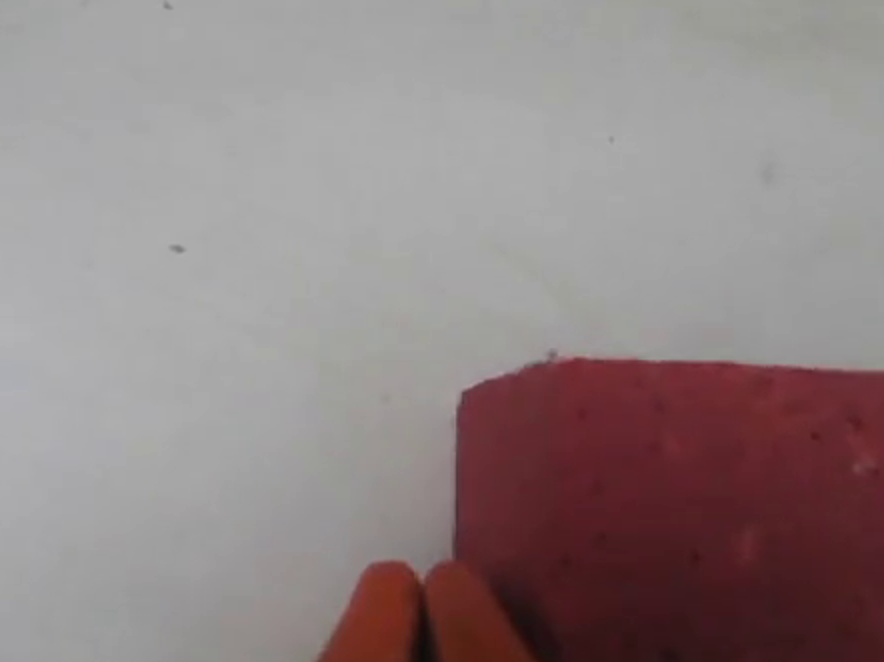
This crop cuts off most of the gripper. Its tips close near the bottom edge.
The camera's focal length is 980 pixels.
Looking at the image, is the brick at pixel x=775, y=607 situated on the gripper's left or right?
Easy: right.

